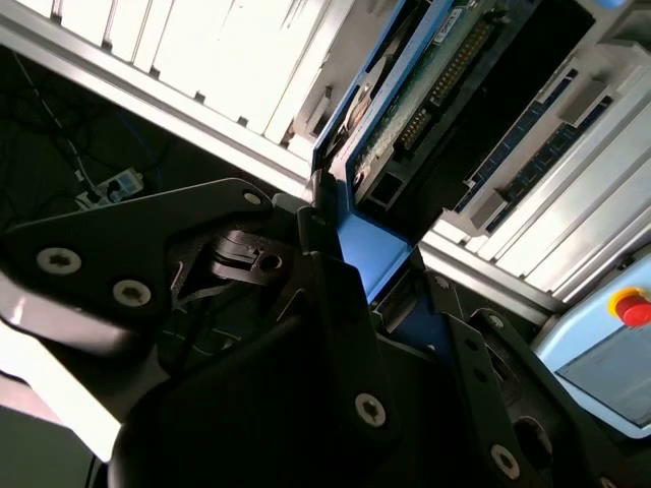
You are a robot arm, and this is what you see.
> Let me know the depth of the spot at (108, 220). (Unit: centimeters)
7.9 centimetres.
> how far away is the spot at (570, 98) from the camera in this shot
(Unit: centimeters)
31.5 centimetres.
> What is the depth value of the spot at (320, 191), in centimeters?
14.6 centimetres.
